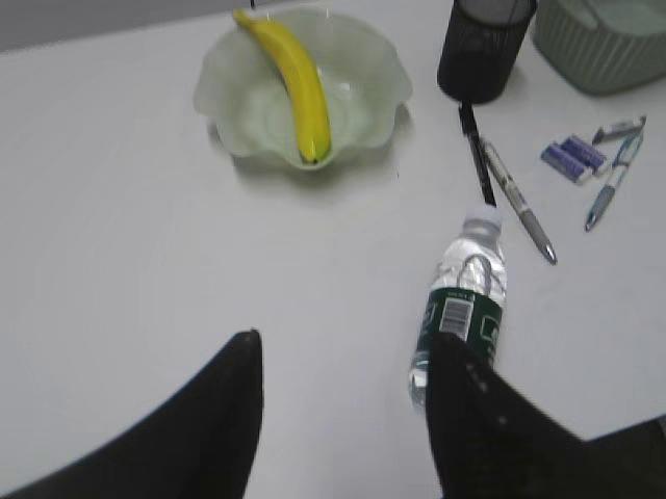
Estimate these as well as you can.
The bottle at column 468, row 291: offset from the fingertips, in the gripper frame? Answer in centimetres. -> right 10.1 centimetres; down 11.1 centimetres; forward 25.5 centimetres
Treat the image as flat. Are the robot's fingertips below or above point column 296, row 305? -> below
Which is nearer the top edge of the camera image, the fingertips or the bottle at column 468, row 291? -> the bottle at column 468, row 291
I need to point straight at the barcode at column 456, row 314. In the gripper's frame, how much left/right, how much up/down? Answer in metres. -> right 0.089 metres; down 0.122 metres
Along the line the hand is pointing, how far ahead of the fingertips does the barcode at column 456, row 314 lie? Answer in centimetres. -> approx. 24.0 centimetres
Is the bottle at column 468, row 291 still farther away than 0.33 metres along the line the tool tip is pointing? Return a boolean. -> false
